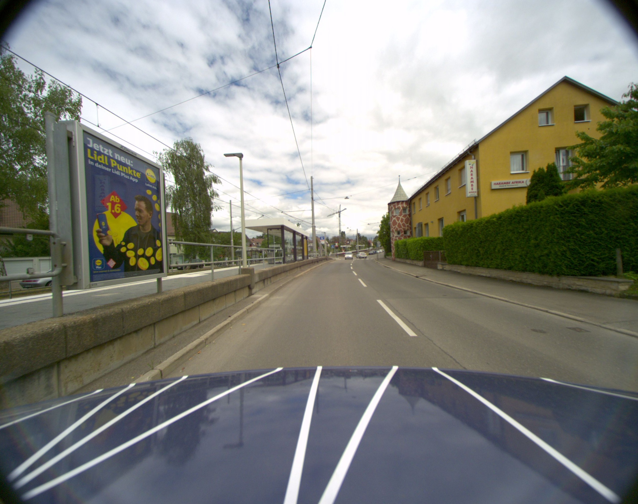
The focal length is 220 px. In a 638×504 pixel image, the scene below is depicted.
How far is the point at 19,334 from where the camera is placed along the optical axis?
7.91 ft

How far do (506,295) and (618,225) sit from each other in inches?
126

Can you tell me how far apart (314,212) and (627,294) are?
26487mm

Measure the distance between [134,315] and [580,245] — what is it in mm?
10967

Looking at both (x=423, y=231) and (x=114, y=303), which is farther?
(x=423, y=231)

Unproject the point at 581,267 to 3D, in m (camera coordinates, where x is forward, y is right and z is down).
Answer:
(6.71, 7.82, 0.40)

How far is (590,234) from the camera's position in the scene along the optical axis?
6.49m

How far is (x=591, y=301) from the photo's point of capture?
20.6ft

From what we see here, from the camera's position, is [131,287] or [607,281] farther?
[607,281]

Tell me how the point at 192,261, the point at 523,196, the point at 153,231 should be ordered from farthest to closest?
the point at 192,261
the point at 523,196
the point at 153,231

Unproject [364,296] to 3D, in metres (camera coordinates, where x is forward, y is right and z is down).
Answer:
(8.33, 1.66, 1.57)

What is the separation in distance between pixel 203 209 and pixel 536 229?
85.7 feet

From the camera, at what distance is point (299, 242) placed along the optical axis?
20834mm

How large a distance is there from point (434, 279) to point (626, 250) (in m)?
6.88

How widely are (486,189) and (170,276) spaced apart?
1817 centimetres

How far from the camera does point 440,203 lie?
21.4m

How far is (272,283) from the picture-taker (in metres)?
10.2

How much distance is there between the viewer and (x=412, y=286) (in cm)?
1087

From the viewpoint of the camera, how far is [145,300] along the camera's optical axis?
13.6ft

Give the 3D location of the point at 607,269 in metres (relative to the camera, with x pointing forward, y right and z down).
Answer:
(6.35, 8.14, 0.43)

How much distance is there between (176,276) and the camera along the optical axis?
13.8 ft

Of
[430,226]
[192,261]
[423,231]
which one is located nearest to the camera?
[192,261]

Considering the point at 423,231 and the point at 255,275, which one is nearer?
the point at 255,275
